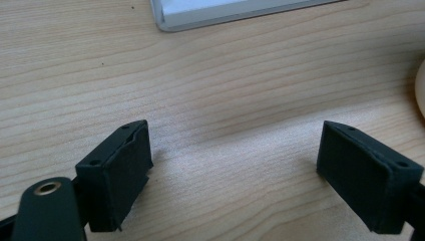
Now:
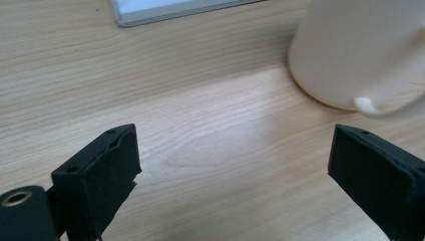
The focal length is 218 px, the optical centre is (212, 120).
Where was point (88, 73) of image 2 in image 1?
[117, 100]
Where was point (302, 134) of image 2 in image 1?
out of view
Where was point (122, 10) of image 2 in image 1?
[167, 9]
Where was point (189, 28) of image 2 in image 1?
[256, 36]
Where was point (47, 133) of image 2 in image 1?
hidden
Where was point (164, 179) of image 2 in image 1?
out of view
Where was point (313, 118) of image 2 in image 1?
out of view
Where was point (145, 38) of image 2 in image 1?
[196, 49]
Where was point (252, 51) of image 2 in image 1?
[350, 75]
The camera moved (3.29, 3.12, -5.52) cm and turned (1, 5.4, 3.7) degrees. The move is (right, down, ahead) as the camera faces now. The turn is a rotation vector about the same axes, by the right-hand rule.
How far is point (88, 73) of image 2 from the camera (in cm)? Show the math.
In image 1: (117, 100)
Lens distortion: small
Corrected for the turn = (117, 100) rotated by (-1, -5.4, -3.7) degrees = (91, 110)
Disparity in y = 110 - 73 = 37 px
Pixels from centre = 110 - 120 = -10 px
Depth = (focal length × move down - pixels from centre × move ahead) / disparity = (218 × 3.12 - (-10) × (-5.52)) / 37 = (680.16 - 55.2) / 37 = 624.96 / 37 = 16.9 cm
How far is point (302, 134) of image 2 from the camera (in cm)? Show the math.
In image 1: out of view, so can't triangulate
Estimated depth ≈ 15.2 cm
